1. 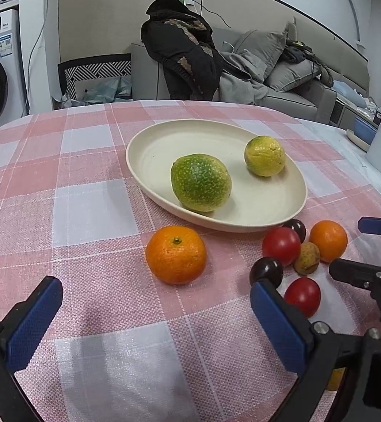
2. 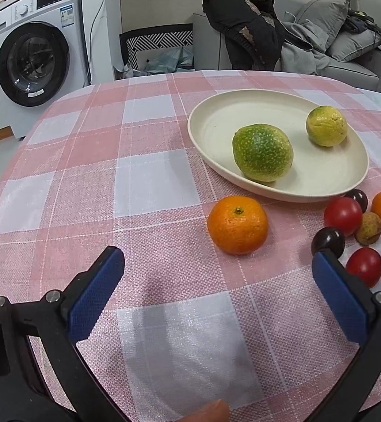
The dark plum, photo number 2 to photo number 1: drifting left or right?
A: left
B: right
A
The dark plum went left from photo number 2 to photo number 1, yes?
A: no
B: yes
B
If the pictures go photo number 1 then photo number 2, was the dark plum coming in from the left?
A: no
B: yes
B
